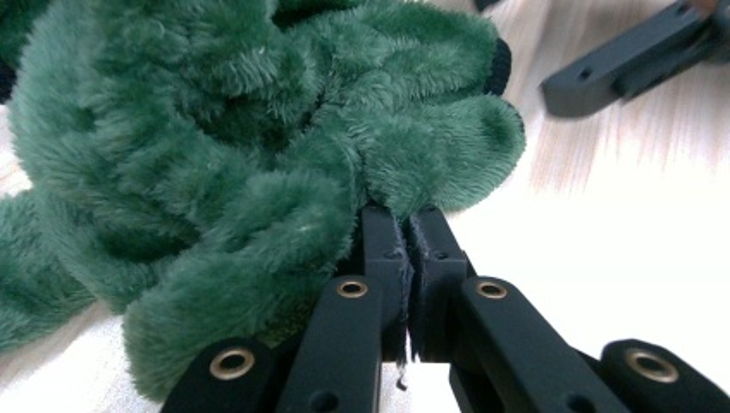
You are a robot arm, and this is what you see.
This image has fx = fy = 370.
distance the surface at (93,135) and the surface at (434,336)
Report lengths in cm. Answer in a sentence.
The distance is about 8.6 cm.
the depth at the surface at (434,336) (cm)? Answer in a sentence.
The depth is 7.8 cm.
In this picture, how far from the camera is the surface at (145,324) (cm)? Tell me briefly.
Roughly 7.0 cm.
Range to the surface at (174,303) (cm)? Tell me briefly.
Estimated at 7.0 cm.
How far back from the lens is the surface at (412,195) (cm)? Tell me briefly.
9.3 cm.
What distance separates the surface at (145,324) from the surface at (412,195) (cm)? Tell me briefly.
Around 6.3 cm.
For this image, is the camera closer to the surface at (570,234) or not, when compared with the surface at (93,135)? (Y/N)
N
